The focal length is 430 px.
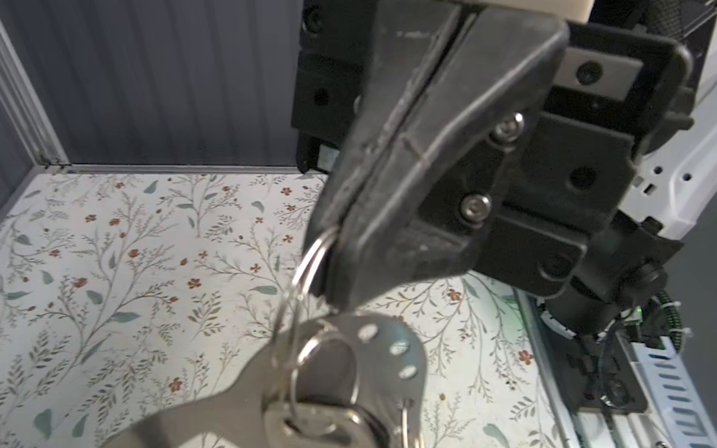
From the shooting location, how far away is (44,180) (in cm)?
62.8

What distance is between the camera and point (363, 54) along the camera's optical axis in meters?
0.14

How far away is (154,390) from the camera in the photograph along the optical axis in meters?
0.41

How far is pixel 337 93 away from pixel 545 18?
67 millimetres

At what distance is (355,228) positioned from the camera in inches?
3.16

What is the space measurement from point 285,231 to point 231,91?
0.769 ft

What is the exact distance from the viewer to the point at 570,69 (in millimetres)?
132

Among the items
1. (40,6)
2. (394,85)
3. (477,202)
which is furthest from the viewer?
(40,6)

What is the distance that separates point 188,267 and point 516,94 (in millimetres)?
500

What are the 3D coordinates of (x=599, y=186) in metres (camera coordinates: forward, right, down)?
(0.137, 0.065, -0.009)

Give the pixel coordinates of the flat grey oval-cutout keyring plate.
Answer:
(193, 413)

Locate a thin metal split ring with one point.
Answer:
(306, 259)

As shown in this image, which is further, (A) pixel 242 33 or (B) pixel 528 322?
(A) pixel 242 33

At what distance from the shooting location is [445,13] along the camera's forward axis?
0.11 meters

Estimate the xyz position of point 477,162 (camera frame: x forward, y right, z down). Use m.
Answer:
(0.125, 0.030, -0.015)

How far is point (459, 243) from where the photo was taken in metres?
0.13

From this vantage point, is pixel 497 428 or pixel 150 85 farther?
pixel 150 85

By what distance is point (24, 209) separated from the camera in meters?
0.58

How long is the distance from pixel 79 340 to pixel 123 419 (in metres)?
0.12
